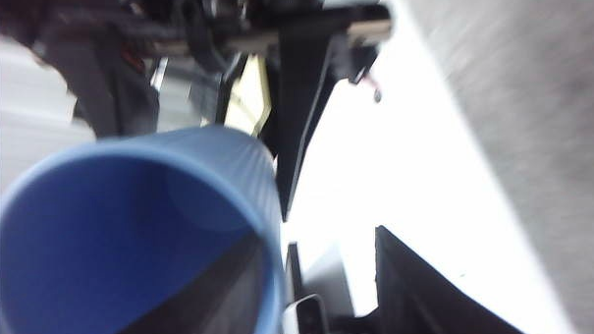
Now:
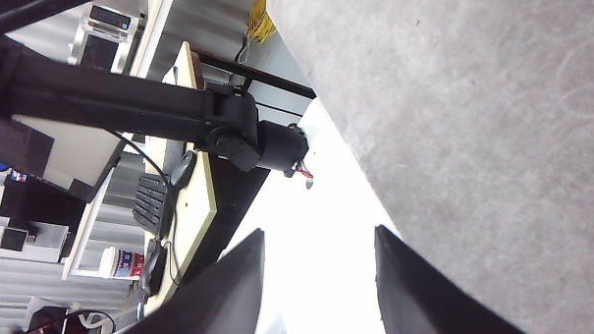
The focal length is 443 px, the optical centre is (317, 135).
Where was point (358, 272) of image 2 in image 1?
[434, 216]
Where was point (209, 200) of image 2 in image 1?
[262, 100]
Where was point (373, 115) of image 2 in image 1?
[469, 19]
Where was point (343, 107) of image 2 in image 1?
[425, 5]
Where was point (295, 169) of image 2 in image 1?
[358, 79]
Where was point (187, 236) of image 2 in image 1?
hidden
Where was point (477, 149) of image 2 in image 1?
out of view
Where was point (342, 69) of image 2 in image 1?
out of view
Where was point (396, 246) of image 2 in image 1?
on the gripper
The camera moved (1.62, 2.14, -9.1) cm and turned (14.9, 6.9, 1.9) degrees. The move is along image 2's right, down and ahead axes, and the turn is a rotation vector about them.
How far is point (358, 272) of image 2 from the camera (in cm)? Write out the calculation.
In image 1: (434, 216)
Lens distortion: small
Without the rotation = (434, 216) rotated by (-14.9, -6.9, -1.9) degrees = (390, 337)
Parallax in y = 337 - 272 = 65 px
Pixels from centre = 337 - 135 = 202 px
Depth = (focal length * move down - pixels from centre * move ahead) / parallax = (443 * 2.14 - 202 * (-9.1)) / 65 = (948.02 - (-1838.2)) / 65 = 2786.22 / 65 = 42.9 cm
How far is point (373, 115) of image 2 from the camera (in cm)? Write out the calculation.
In image 1: (469, 19)
Lens distortion: small
Without the rotation = (469, 19) rotated by (-14.9, -6.9, -1.9) degrees = (405, 135)
Parallax in x = 405 - 373 = 32 px
Pixels from centre = 405 - 317 = 88 px
Depth = (focal length * move right - pixels from centre * move ahead) / parallax = (443 * 1.62 - 88 * (-9.1)) / 32 = (717.66 - (-800.8)) / 32 = 1518.46 / 32 = 47.5 cm
